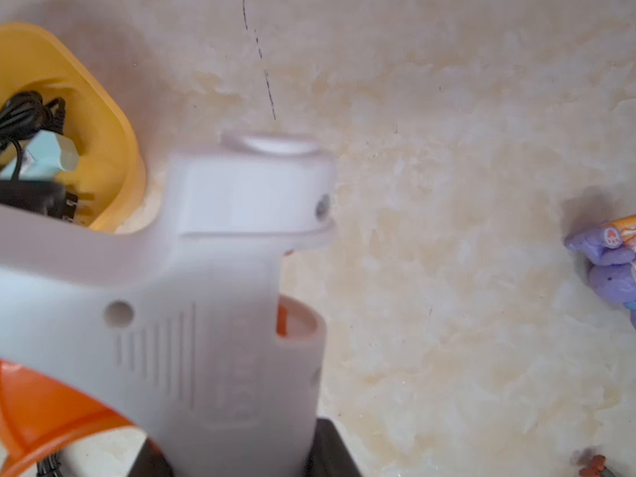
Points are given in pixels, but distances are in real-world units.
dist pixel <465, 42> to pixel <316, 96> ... 13.8 cm
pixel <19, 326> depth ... 5.4 cm
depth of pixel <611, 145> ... 38.4 cm
